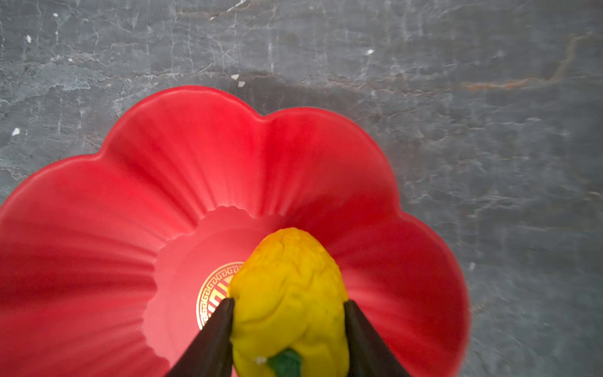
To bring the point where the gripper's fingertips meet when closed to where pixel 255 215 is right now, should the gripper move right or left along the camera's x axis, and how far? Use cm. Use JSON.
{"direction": "left", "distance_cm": 2.5}

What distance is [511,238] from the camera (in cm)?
16.5

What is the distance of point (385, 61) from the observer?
0.561 ft

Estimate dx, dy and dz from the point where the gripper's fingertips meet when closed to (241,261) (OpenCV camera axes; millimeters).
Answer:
(-34, -1, 55)

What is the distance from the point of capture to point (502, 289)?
0.531 ft

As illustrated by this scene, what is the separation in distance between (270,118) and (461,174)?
156 mm

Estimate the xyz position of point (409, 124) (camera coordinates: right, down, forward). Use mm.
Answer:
(94, -46, 168)

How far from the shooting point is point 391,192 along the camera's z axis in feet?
0.378

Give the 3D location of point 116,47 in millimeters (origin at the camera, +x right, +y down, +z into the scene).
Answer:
(-137, -102, 165)

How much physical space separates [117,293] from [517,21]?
0.360 m

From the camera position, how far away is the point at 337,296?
0.269 ft

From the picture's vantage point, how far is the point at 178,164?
0.428 feet

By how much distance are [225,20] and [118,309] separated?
21.0 centimetres

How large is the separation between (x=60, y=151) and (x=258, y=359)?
20.2 cm

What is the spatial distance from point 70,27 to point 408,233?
28.1 cm

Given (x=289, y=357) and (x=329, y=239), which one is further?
(x=329, y=239)

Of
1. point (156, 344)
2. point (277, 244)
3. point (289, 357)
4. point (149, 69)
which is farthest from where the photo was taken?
point (149, 69)

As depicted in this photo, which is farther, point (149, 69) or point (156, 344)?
point (149, 69)

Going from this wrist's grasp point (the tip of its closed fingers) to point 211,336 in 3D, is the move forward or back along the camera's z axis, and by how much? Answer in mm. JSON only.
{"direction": "back", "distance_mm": 24}

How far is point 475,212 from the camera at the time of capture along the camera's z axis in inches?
6.51

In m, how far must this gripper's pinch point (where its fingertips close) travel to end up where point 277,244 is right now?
0.027

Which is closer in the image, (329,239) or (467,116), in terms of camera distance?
(329,239)

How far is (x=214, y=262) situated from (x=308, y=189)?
8.1 cm

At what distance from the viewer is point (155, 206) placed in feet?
0.444

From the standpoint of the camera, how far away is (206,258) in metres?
0.149

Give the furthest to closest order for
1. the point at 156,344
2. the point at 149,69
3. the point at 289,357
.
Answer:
the point at 149,69 > the point at 156,344 > the point at 289,357

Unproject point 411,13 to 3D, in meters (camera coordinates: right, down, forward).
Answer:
(0.099, -0.135, 0.174)
